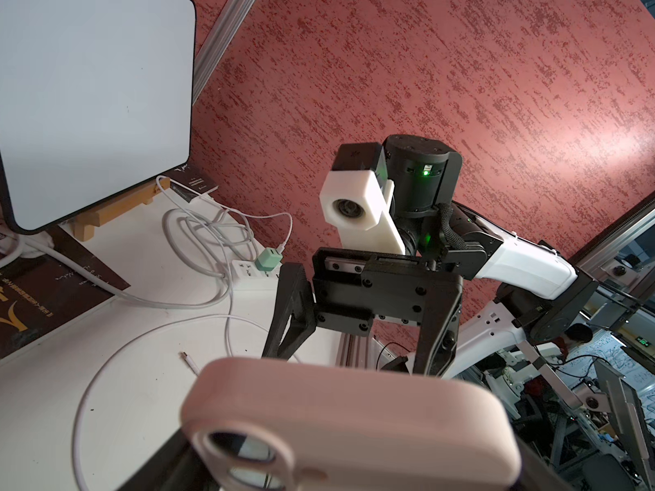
Depth estimate for the spot at pixel x=101, y=364, please. Use cm.
=> 32.1 cm.
How far does the camera sit from the spot at pixel x=217, y=50, in cm?
=> 67.7 cm.
How far away from the viewer does the spot at pixel x=645, y=32 sit, in cm?
=> 53.5 cm.
How far off is the spot at pixel x=450, y=210 from whoever took this picture, in cm?
=> 26.9 cm.
For this image, determine the depth of the spot at pixel x=298, y=118. Use cm.
=> 70.7 cm.
Estimate depth: the spot at pixel x=581, y=181. Use cm.
=> 63.3 cm.
How far is the spot at pixel x=506, y=129 from me, looking through this camera, in cm?
=> 63.3 cm.
